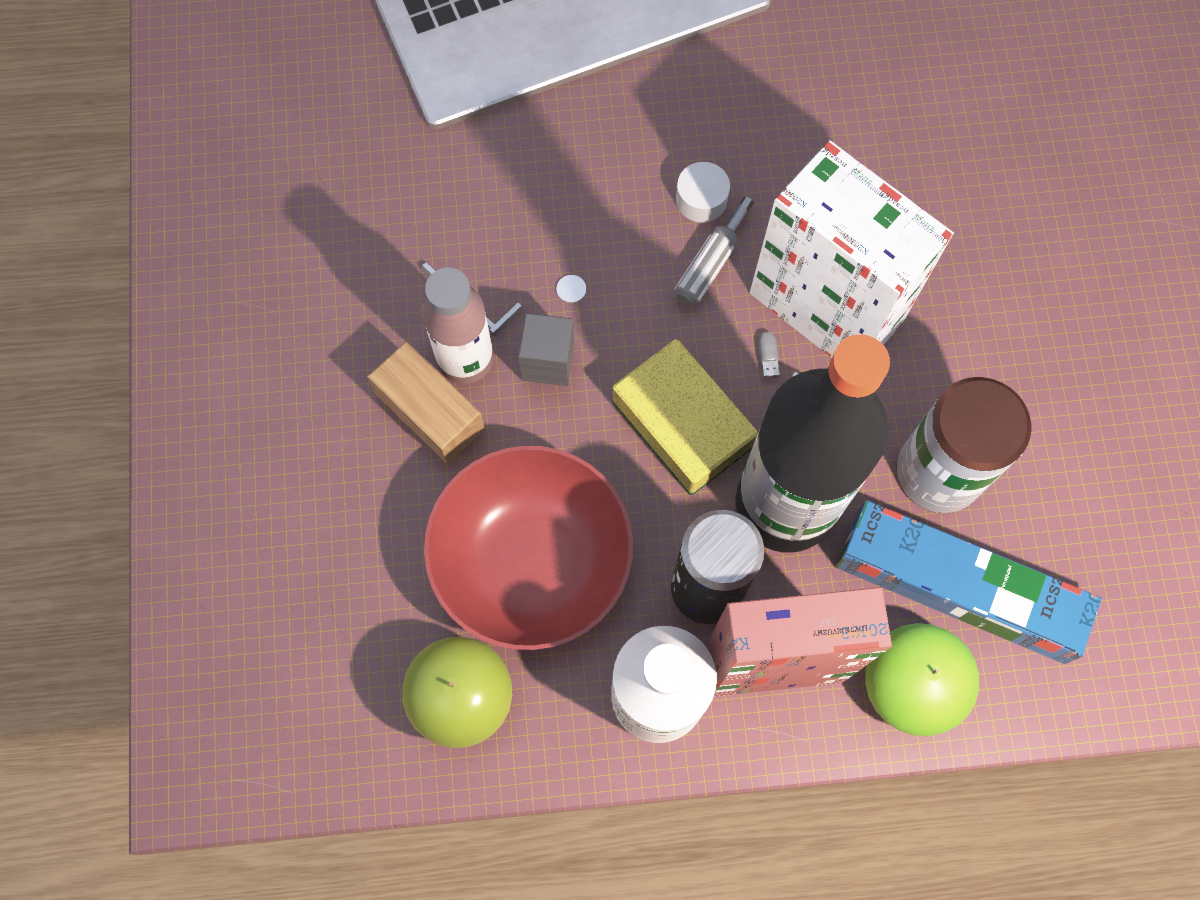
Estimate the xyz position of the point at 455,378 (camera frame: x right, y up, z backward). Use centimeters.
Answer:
(-10.9, 5.4, -103.7)

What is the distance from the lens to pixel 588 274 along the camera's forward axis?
42.27 inches

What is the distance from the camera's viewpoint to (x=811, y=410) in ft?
2.611

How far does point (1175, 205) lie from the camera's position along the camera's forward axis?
1093mm

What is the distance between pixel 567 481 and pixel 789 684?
0.704ft

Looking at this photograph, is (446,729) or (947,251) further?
(947,251)

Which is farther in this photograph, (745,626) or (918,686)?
(918,686)

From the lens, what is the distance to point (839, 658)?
2.776 feet

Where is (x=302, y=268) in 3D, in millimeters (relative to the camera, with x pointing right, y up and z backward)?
(-233, 142, -1074)

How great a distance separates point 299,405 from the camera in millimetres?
1041

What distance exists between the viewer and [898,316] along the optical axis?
997 millimetres

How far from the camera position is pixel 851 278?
0.928 metres

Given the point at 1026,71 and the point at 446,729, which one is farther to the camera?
the point at 1026,71

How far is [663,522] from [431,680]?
214 mm

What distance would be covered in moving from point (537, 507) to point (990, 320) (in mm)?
381

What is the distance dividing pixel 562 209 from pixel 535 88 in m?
0.106

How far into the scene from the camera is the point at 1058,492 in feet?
3.358
